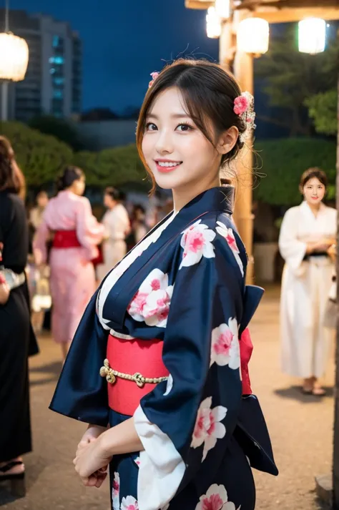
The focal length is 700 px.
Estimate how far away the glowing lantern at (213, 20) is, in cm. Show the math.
Endpoints: (213, 6), (213, 38)
True size ~ 33.8 cm
Size in the image = 38 - 6 = 32 px
Distance = focal length * true size / size in the image = 700 * 33.8 / 32 = 739.4 cm
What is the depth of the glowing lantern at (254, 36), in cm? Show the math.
Endpoints: (253, 17), (253, 54)
True size ~ 32.7 cm
Size in the image = 54 - 17 = 37 px
Distance = focal length * true size / size in the image = 700 * 32.7 / 37 = 618.6 cm
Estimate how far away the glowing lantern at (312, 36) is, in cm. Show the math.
Endpoints: (312, 17), (312, 54)
True size ~ 24.8 cm
Size in the image = 54 - 17 = 37 px
Distance = focal length * true size / size in the image = 700 * 24.8 / 37 = 469.2 cm
